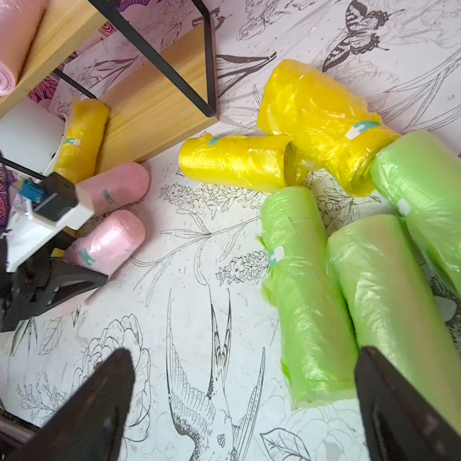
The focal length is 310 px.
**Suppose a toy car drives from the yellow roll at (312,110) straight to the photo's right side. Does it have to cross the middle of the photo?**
no

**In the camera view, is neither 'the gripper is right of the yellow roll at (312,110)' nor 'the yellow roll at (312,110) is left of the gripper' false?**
no

